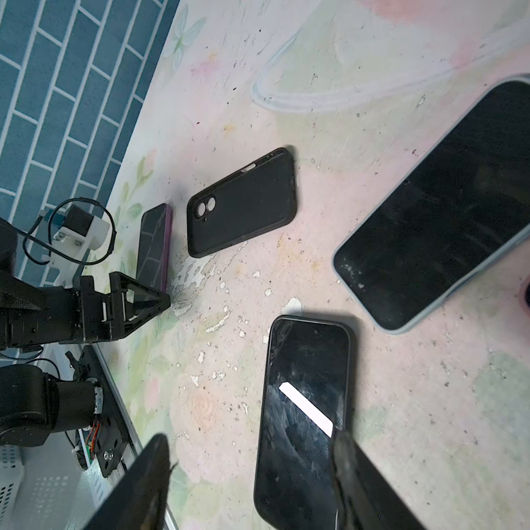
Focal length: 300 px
[INFO] the bare black phone at <310, 346> lateral position vs fingertips (cm; positive means right): 5.3
[INFO] Up/down (gripper camera) from the gripper's centerline to the black phone case at <254, 195>: up
[INFO] the black phone case at <254, 195> L-R distance from jaws (cm; count right as positive): 1.4
[INFO] axial distance tip to the bare black phone at <310, 346> (cm): 12.3
[INFO] the black phone case at <254, 195> axial distance ahead of gripper (cm): 25.1
